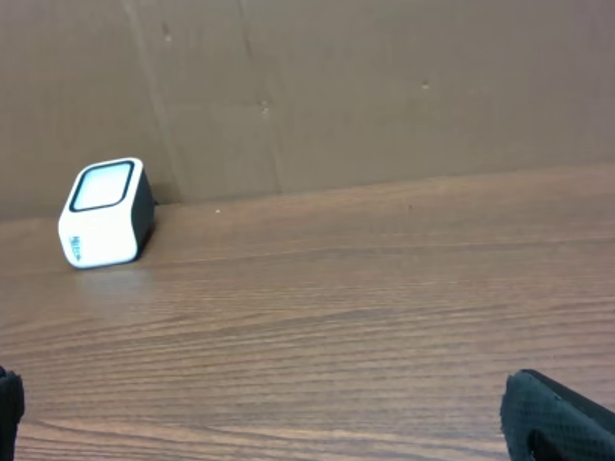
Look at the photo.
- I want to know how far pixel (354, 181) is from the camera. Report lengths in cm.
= 64.2
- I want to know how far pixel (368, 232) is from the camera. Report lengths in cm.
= 53.0
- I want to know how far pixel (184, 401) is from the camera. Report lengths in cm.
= 35.3
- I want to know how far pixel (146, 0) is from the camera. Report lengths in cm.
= 56.3
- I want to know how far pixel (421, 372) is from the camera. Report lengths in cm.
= 34.4
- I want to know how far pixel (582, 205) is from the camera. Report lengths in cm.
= 50.6
